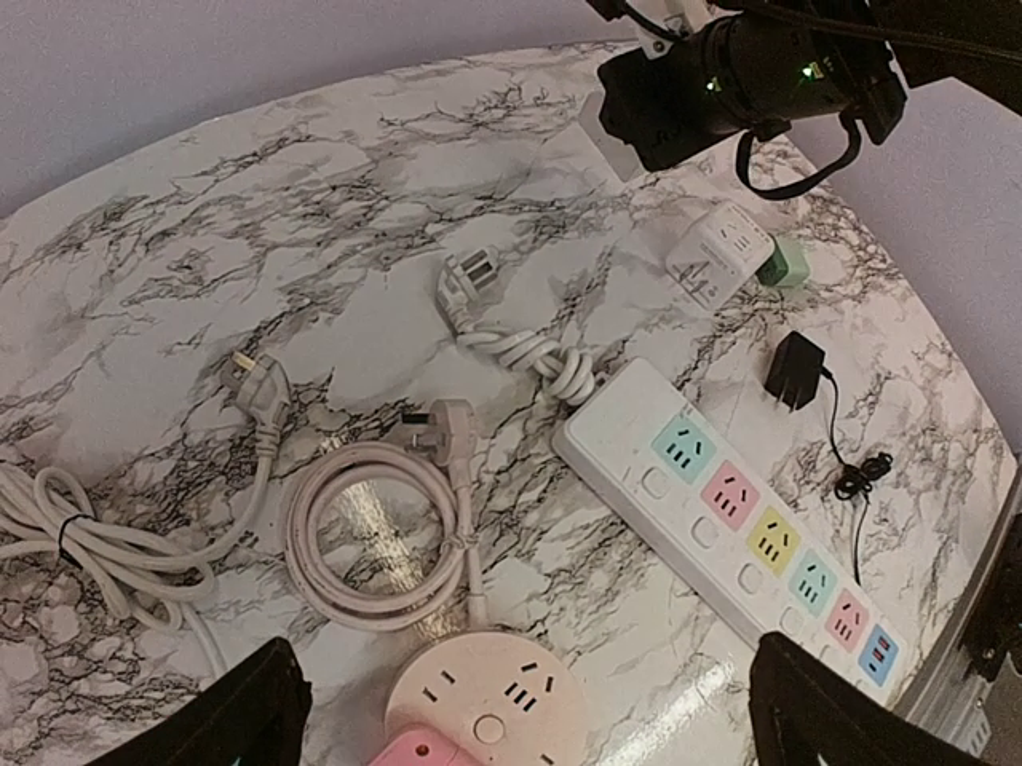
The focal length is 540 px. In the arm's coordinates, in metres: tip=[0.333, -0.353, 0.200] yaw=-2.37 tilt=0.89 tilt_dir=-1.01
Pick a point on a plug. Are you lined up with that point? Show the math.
Plug: pixel (261, 386)
Where the gripper would land if it went straight down: (444, 647)
Error right in the image: about -0.106 m
Error up in the image: about 0.129 m
Image right, in the arm's axes = (cos(yaw), sin(yaw)) = (cos(-2.37), sin(-2.37)) = (-0.717, -0.697)
Image up, in the arm's axes = (-sin(yaw), cos(yaw)) = (0.697, -0.717)
Move = error right * image right + error up * image up = -0.106 * (-0.717, -0.697) + 0.129 * (0.697, -0.717) = (0.166, -0.019) m
Goal = tip + move = (0.333, -0.353) + (0.166, -0.019) = (0.499, -0.372) m
Distance to move = sqrt(0.166^2 + (-0.019)^2) = 0.167 m
Lined up (within 0.02 m)? 0.167 >= 0.02, so no
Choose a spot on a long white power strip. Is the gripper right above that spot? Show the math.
Long white power strip: pixel (641, 446)
Where the gripper would land if it went straight down: (444, 647)
Error right in the image: about 0.109 m
Error up in the image: about 0.110 m
Image right, in the arm's axes = (cos(yaw), sin(yaw)) = (cos(-2.37), sin(-2.37)) = (-0.717, -0.697)
Image up, in the arm's axes = (-sin(yaw), cos(yaw)) = (0.697, -0.717)
Move = error right * image right + error up * image up = 0.109 * (-0.717, -0.697) + 0.110 * (0.697, -0.717) = (-0.001, -0.155) m
Goal = tip + move = (0.333, -0.353) + (-0.001, -0.155) = (0.332, -0.508) m
Distance to move = sqrt((-0.001)^2 + (-0.155)^2) = 0.155 m
Lined up (within 0.02 m)? 0.155 >= 0.02, so no
